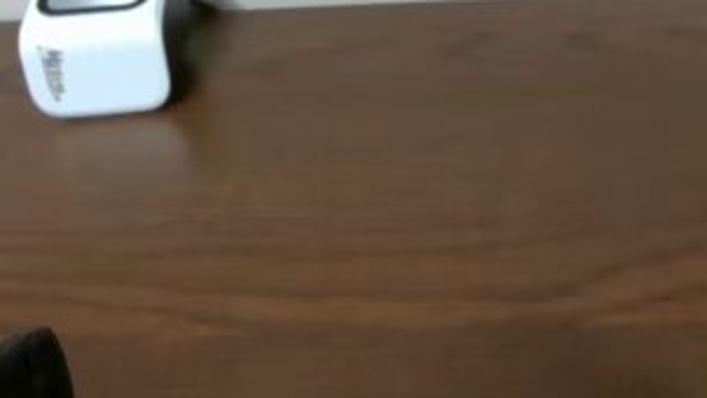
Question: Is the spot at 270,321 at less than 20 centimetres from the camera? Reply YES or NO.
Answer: NO

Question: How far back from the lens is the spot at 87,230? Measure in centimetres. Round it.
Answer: The camera sees the spot at 87,230 at a depth of 42 centimetres.

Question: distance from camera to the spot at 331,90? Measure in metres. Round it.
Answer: From the viewpoint of this photo, the spot at 331,90 is 0.50 metres away.

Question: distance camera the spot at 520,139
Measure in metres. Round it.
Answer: Along the camera's viewing axis, the spot at 520,139 is 0.43 metres out.

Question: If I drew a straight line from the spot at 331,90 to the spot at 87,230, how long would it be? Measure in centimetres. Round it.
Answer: From the spot at 331,90 to the spot at 87,230 it is 17 centimetres.

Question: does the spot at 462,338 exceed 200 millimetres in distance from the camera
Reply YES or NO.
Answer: YES

